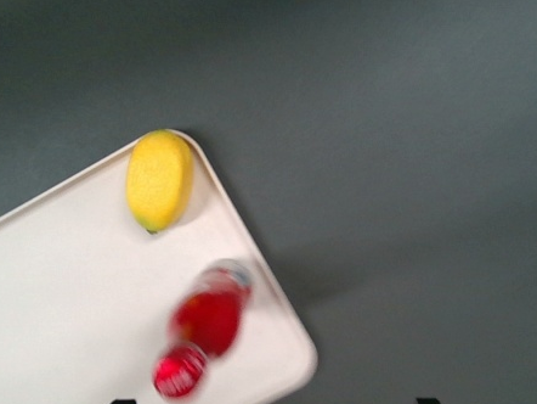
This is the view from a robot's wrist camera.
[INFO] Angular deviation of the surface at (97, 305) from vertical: 89 degrees
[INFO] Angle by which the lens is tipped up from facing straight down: 6 degrees
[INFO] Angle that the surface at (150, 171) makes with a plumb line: 83 degrees
